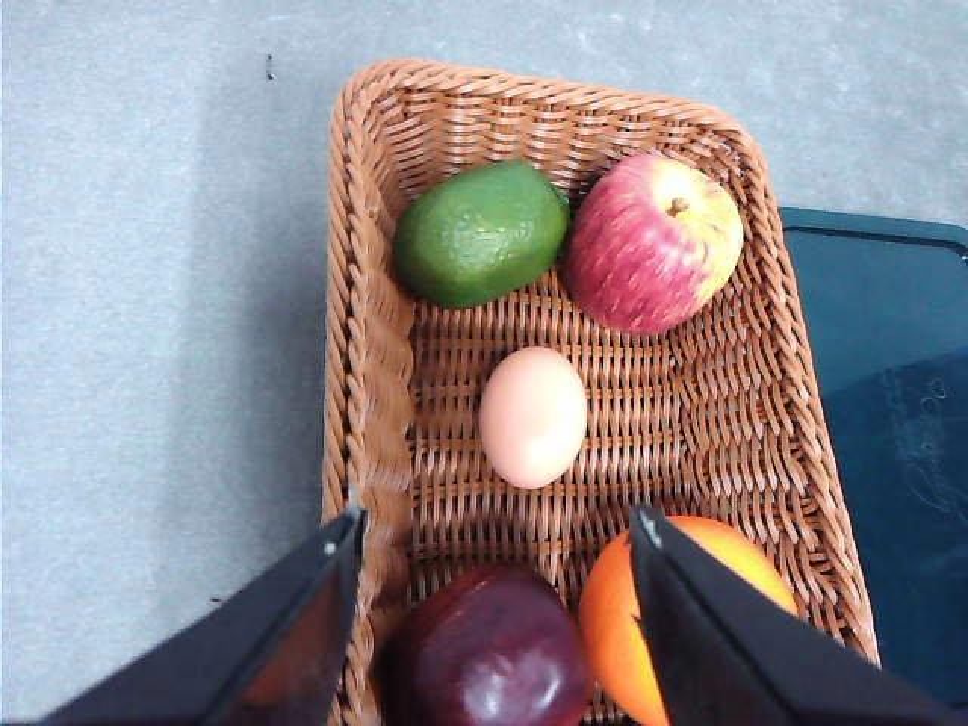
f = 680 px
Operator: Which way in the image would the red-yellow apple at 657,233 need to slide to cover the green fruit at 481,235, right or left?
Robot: left
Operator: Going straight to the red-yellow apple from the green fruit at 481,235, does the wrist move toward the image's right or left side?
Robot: right
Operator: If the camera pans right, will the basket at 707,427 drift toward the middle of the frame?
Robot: yes
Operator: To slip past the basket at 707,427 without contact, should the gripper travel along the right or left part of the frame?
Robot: left
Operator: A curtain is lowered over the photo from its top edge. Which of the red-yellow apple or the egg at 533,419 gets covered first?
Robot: the red-yellow apple
